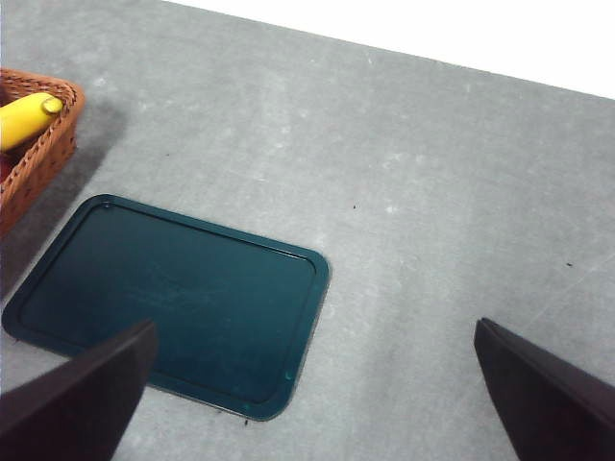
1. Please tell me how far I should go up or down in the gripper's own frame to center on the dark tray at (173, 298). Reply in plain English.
Shift 134 millimetres down.
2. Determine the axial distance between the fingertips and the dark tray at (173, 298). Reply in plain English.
250 millimetres more.
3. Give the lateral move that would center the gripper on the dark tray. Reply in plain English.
133 millimetres to the left, more or less.
